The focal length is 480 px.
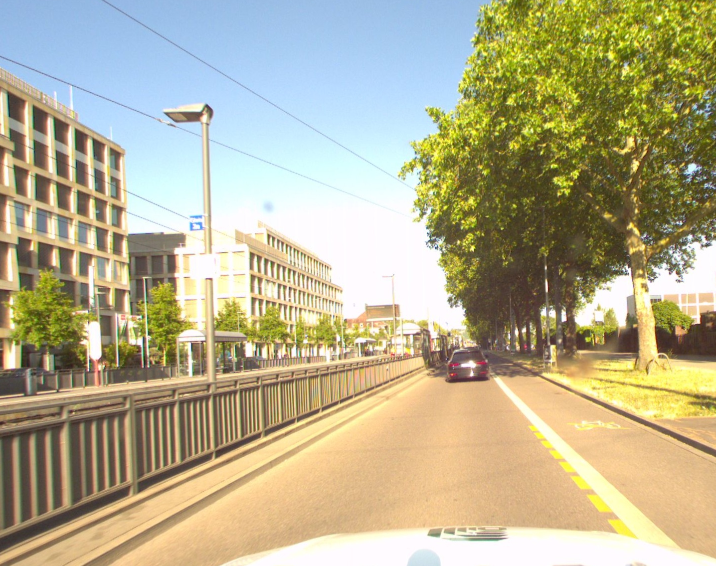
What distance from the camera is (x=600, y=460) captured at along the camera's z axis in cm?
572

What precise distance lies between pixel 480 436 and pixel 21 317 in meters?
38.0

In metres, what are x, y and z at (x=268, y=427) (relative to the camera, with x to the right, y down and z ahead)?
(-1.35, 2.28, 7.96)

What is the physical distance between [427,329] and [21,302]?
91.1 ft

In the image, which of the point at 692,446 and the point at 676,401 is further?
the point at 676,401

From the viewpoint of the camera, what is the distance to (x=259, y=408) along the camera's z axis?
7.69 metres

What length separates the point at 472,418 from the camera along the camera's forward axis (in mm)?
9794

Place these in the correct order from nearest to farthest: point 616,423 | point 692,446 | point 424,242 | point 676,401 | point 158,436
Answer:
1. point 158,436
2. point 692,446
3. point 616,423
4. point 676,401
5. point 424,242

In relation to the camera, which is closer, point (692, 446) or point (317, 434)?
point (692, 446)

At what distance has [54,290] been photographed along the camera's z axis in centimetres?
3993

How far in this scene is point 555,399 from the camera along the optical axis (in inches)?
474

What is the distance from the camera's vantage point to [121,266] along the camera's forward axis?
245 feet

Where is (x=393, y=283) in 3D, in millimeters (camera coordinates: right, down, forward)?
(1767, 74, 22223)

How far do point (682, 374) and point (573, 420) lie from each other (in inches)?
349

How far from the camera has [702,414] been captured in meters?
7.58

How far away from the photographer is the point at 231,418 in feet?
22.5

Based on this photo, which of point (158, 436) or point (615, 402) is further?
point (615, 402)

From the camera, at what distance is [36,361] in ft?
197

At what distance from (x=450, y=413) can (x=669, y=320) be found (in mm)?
29545

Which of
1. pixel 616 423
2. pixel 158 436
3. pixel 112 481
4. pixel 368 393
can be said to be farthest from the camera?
pixel 368 393

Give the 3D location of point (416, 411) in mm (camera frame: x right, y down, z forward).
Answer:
(1459, 3075, 11509)

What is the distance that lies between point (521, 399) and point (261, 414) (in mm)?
7606

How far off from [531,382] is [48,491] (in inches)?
652
